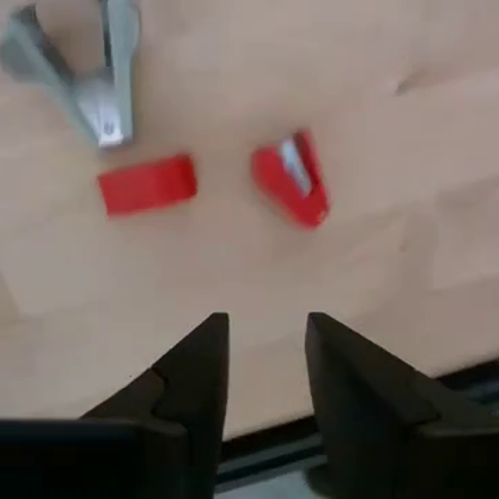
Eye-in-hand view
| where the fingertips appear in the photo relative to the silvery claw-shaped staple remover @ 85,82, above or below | below |
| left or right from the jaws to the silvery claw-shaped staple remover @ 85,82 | left |
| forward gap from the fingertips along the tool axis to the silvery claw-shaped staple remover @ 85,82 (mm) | 93 |
